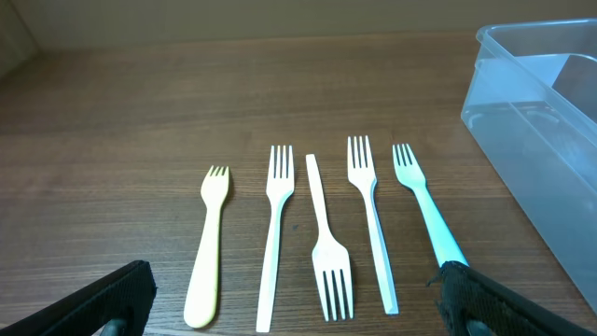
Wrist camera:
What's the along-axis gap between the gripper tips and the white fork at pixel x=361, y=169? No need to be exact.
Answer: The approach depth from the fingertips to the white fork at pixel x=361, y=169 is about 20 cm.
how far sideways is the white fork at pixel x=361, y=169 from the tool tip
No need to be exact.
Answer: The lateral offset of the white fork at pixel x=361, y=169 from the gripper fingertips is 6 cm right.
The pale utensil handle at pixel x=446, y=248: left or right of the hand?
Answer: The pale utensil handle at pixel x=446, y=248 is positioned to the gripper's right.
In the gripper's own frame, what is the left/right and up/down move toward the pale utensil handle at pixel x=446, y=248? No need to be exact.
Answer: The alignment correction needed for the pale utensil handle at pixel x=446, y=248 in the gripper's own frame is 12 cm right and 9 cm down.
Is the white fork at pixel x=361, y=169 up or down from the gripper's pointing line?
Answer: In gripper coordinates, the vertical direction toward the white fork at pixel x=361, y=169 is down.
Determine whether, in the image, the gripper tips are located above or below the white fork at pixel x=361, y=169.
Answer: In the image, the gripper tips are below the white fork at pixel x=361, y=169.
